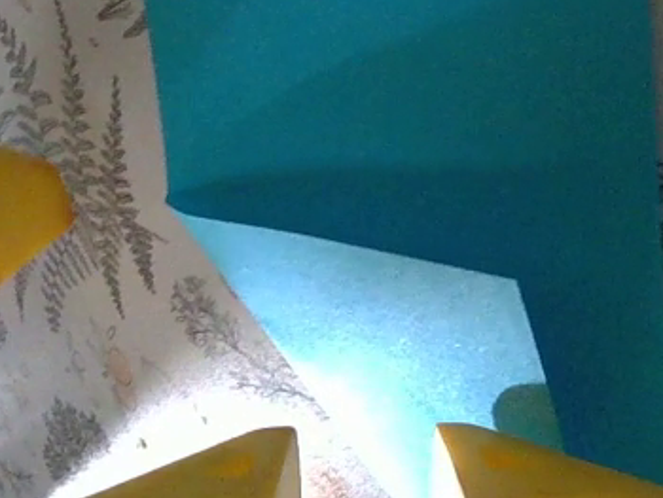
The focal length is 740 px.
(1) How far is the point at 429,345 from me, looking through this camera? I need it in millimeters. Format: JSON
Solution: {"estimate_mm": 115}
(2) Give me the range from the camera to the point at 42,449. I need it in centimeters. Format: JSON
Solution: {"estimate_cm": 25.9}
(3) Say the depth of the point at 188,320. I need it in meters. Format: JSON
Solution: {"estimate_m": 0.166}
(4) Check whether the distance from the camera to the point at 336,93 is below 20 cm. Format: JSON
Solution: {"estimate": true}
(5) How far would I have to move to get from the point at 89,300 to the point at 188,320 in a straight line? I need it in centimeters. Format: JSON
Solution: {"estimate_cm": 4.6}
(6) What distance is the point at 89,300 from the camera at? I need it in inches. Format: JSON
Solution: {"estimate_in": 7.8}
